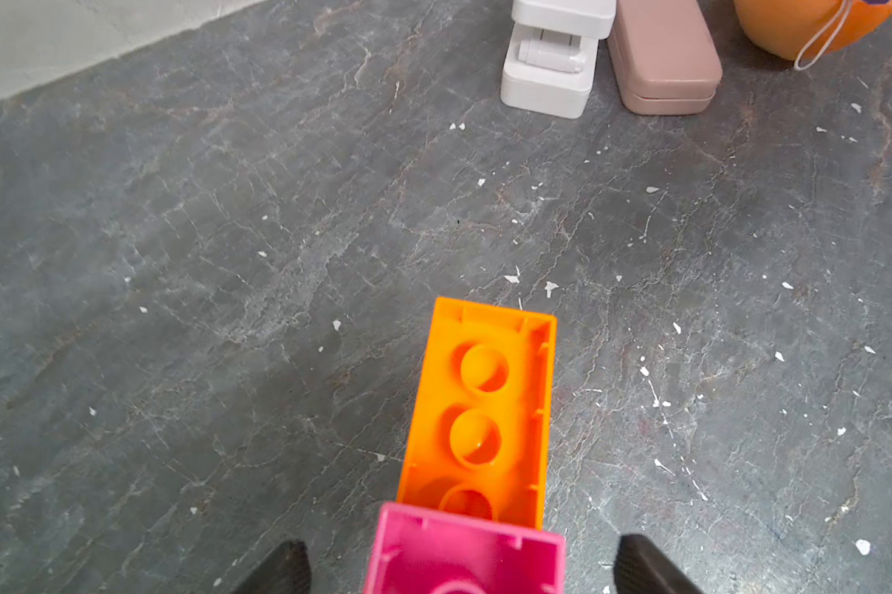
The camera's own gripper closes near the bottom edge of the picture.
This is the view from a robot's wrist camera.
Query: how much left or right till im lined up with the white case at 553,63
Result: I'd say 6.6 cm to the right.
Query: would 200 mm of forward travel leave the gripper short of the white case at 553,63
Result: yes
